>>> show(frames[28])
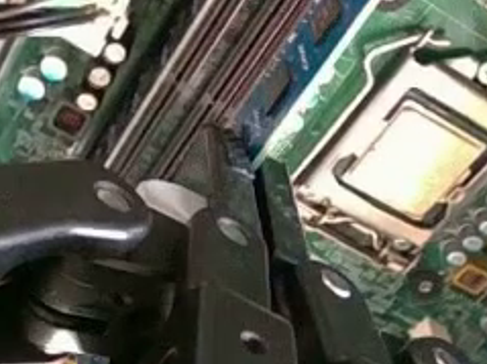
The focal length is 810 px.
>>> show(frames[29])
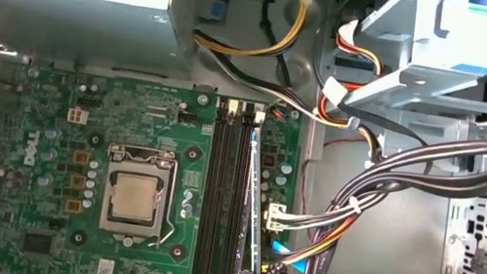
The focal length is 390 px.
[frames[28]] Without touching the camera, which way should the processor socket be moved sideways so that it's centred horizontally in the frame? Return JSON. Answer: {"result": "left"}
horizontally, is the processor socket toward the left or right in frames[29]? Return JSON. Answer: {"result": "left"}
